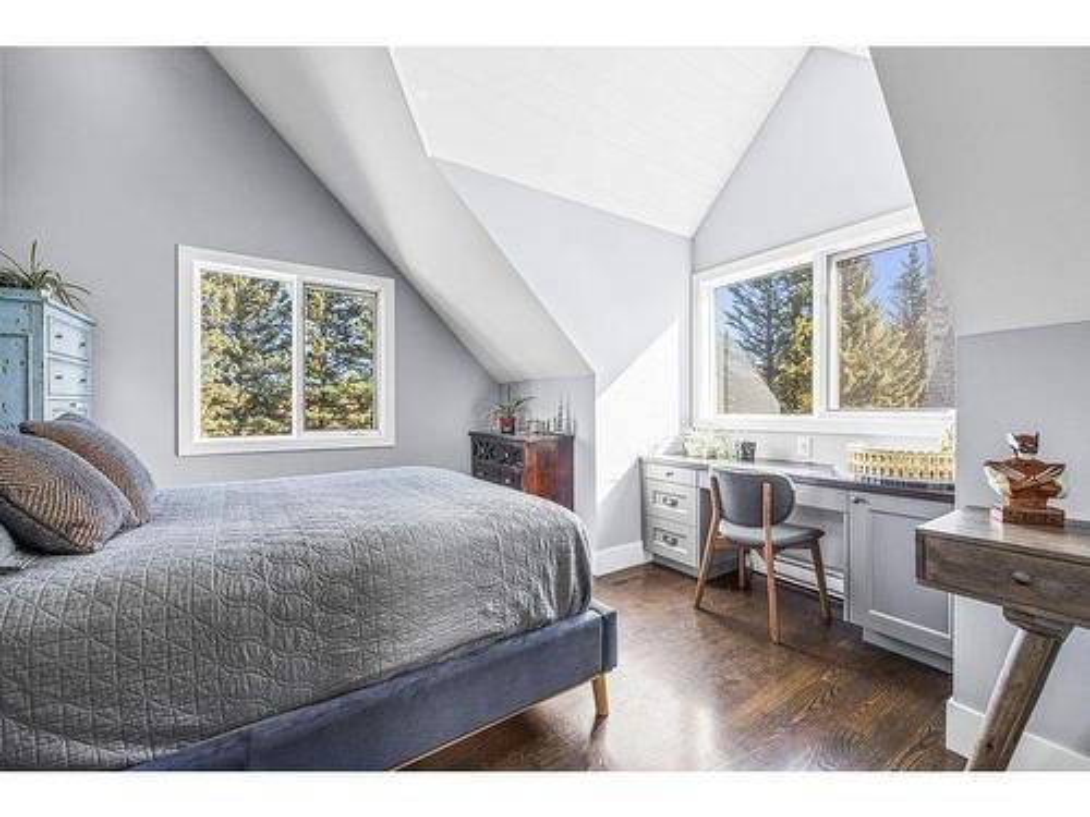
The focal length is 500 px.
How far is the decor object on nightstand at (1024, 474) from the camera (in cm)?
136.0
